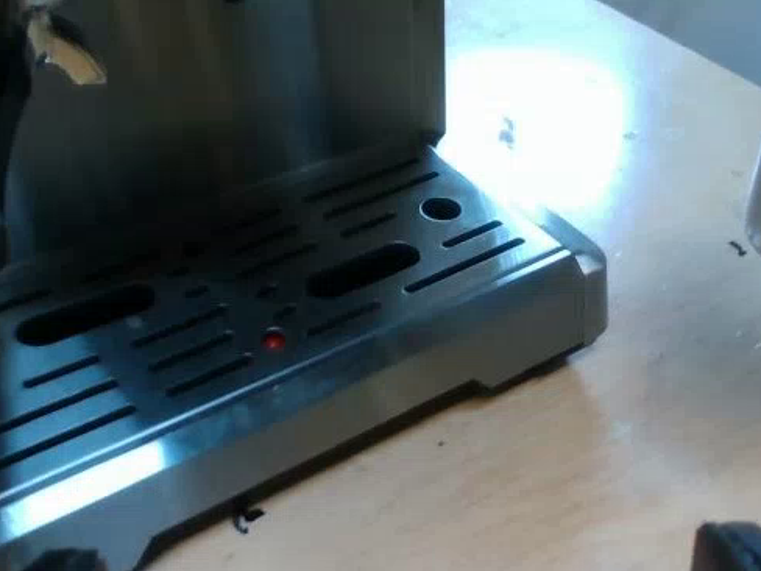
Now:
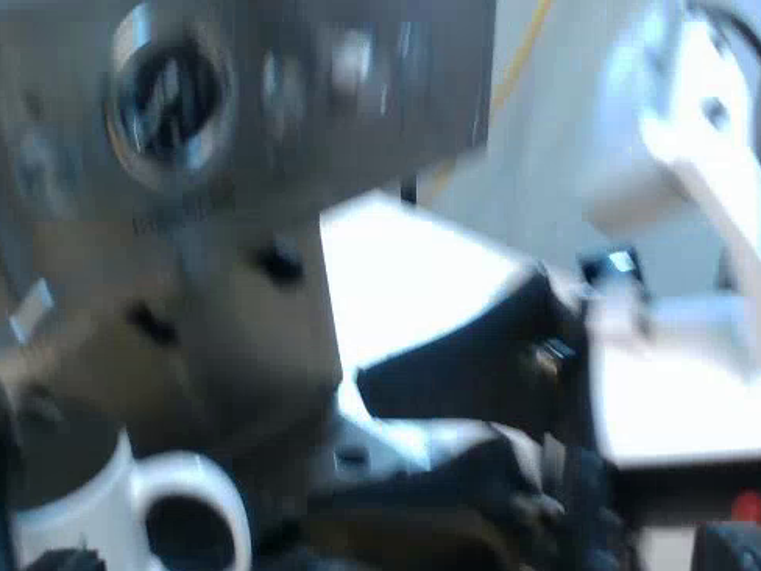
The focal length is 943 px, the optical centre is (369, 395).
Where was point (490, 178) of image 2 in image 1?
out of view
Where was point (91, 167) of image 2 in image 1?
out of view
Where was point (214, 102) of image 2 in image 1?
out of view
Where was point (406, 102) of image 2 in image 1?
out of view
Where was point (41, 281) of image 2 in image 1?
out of view
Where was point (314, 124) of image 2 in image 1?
out of view
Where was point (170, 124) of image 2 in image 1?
out of view
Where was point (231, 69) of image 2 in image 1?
out of view
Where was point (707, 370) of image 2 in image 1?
out of view
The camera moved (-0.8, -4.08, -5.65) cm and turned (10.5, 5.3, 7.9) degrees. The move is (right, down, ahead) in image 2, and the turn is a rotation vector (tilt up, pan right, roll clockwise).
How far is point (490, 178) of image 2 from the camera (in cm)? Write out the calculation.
Same point in image 1: out of view, so can't triangulate
Depth ≈ 152.1 cm
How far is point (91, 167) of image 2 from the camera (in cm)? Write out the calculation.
Same point in image 1: out of view, so can't triangulate
Depth ≈ 27.1 cm
